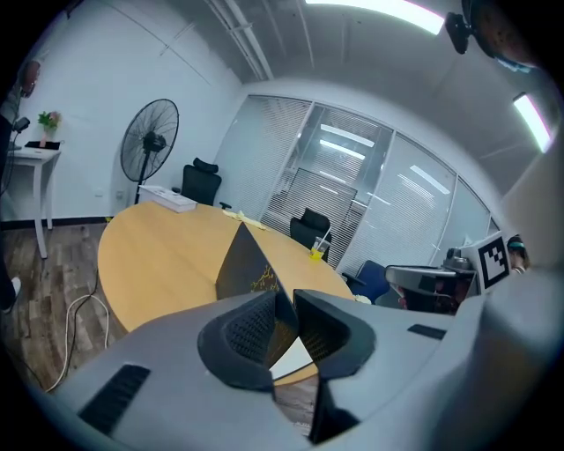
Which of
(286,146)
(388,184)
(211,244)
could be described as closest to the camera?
(211,244)

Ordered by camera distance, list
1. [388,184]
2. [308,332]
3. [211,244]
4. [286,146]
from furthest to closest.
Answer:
[286,146]
[388,184]
[211,244]
[308,332]

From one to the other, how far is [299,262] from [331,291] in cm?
19.4

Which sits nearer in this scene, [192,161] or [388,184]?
[388,184]

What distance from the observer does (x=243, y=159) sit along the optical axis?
1.632 m

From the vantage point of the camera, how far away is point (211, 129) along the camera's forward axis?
1535 mm

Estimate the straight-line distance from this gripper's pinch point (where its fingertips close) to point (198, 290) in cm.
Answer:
21.5

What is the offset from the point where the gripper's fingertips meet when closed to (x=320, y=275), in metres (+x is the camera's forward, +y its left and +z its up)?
(0.452, -0.160, -0.174)

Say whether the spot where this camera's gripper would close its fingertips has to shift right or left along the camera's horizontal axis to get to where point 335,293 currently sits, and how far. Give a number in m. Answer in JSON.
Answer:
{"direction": "right", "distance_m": 0.188}

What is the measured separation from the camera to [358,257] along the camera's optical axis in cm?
134.9

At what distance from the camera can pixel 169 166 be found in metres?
1.323

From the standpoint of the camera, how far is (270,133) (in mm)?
1525

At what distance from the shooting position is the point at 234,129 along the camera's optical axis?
5.454 ft

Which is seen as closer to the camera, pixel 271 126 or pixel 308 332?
pixel 308 332

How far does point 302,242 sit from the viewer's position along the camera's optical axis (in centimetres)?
116.6

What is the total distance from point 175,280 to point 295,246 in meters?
0.710

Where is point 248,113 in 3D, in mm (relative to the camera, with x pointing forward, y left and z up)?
(1597, 514, 1660)

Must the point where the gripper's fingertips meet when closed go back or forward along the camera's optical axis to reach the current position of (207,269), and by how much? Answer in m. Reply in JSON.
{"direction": "forward", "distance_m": 0.179}

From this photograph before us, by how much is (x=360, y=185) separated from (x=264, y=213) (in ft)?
3.858

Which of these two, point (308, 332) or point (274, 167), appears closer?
point (308, 332)

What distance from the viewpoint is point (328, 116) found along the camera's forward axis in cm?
135.9

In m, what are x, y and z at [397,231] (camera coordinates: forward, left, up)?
(1.221, -1.280, -0.073)

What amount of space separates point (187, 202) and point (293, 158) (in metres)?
1.306

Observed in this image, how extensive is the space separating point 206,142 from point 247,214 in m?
1.234

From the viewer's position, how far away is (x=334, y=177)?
1407 millimetres

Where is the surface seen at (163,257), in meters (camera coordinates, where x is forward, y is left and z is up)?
(0.238, 0.271, -0.075)

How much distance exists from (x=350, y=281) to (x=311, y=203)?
910mm
